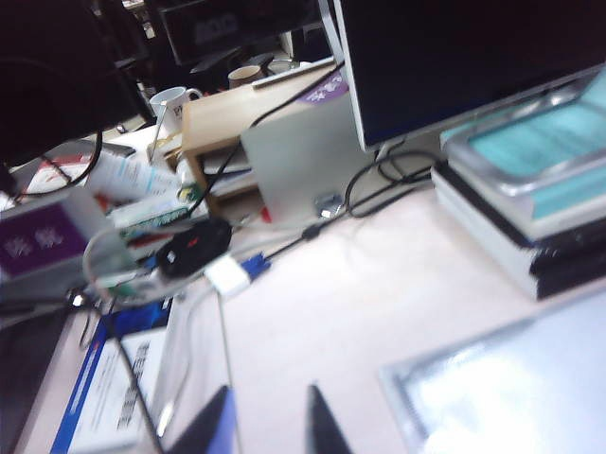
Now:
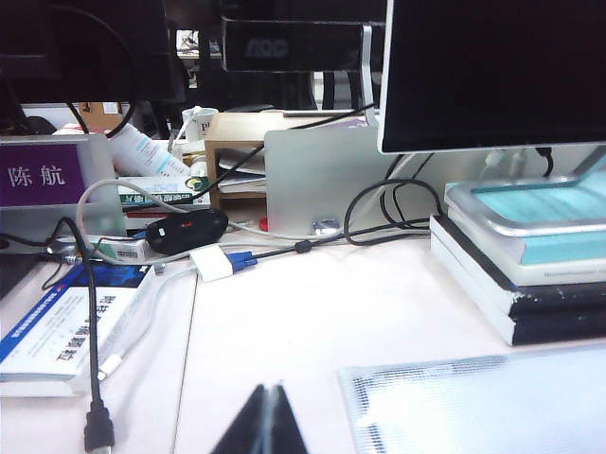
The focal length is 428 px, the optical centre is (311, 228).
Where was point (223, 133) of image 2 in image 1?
[199, 134]
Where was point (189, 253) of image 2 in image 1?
[204, 271]
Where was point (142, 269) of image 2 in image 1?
[165, 305]
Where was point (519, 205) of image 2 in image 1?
[521, 148]
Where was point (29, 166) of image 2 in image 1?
[23, 236]
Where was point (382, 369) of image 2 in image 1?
[418, 360]
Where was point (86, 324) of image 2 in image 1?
[132, 384]
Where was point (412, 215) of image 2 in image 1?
[411, 168]
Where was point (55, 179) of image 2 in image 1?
[51, 241]
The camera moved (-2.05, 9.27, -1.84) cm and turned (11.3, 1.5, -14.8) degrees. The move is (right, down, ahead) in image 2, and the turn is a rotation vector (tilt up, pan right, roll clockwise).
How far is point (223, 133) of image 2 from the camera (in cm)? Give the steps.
Same point in image 1: (199, 134)
Lens distortion: small
Corrected for the turn = (199, 134) rotated by (-11.3, -1.5, 14.8) degrees = (207, 193)
Parallax in y = 193 - 133 = 60 px
Pixels from centre = 193 - 228 = -35 px
Depth = (focal length * move down - pixels from centre * move ahead) / parallax = (428 * 9.27 - (-35) * (-1.84)) / 60 = (3967.56 - 64.4) / 60 = 3903.16 / 60 = 65.1 cm
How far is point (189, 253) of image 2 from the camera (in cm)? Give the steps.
Same point in image 1: (204, 271)
Lens distortion: small
Corrected for the turn = (204, 271) rotated by (-11.3, -1.5, 14.8) degrees = (169, 327)
Parallax in y = 327 - 253 = 74 px
Pixels from centre = 327 - 228 = 99 px
Depth = (focal length * move down - pixels from centre * move ahead) / parallax = (428 * 9.27 - 99 * (-1.84)) / 74 = (3967.56 - (-182.16)) / 74 = 4149.72 / 74 = 56.1 cm
